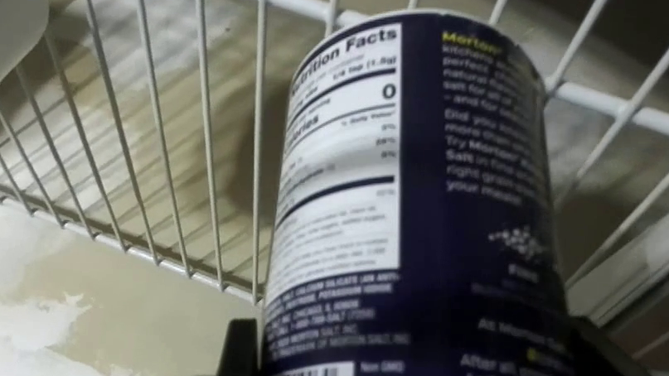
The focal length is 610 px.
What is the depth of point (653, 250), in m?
0.246
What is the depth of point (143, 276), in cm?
45.1
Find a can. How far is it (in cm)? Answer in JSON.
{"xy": [419, 371], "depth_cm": 12.1}
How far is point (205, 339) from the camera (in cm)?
43.1
